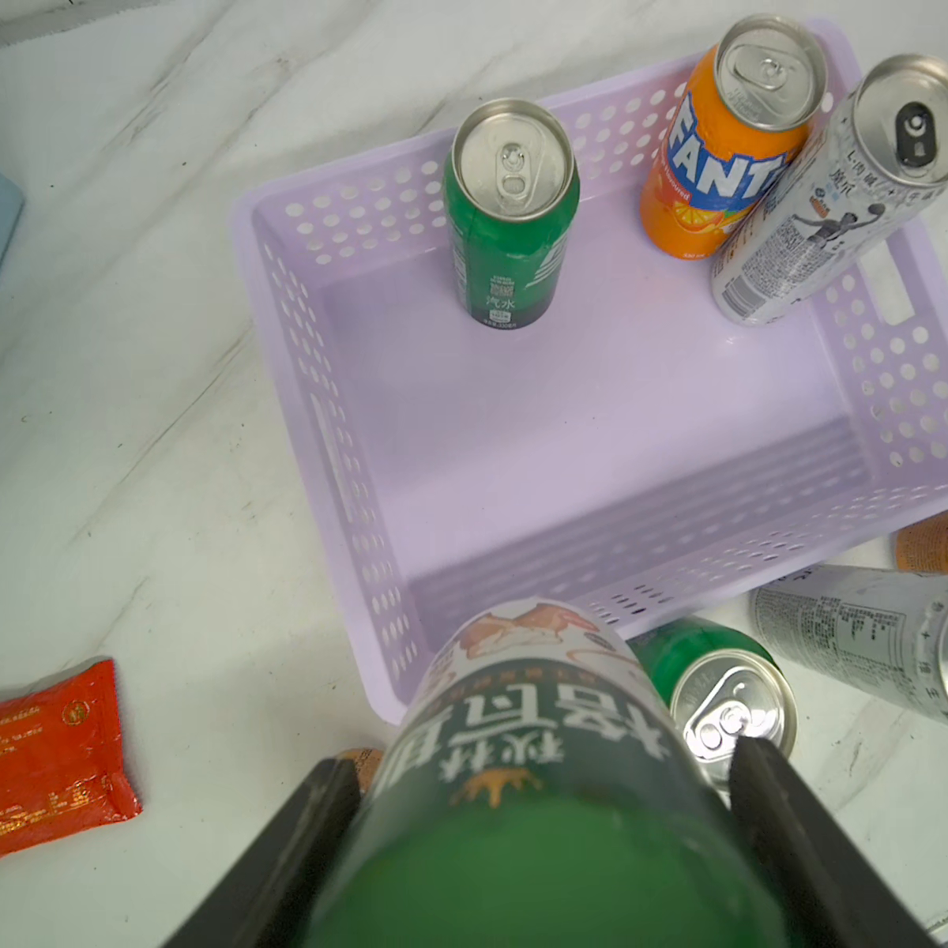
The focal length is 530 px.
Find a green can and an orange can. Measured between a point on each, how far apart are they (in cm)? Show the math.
Green can: pixel (509, 175), depth ≈ 22.8 cm
Orange can: pixel (735, 136), depth ≈ 24.7 cm
Difference across the image ≈ 10.8 cm
Depth difference = 24.7 - 22.8 = 1.9 cm
Total distance = √(difference across the image² + depth difference²) = √(10.8² + 1.9²) = 11.0 cm
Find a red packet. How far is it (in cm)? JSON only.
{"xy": [29, 775], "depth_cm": 28.7}
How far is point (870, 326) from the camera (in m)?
0.312
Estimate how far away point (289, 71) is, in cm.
34.9
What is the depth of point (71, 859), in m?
0.301
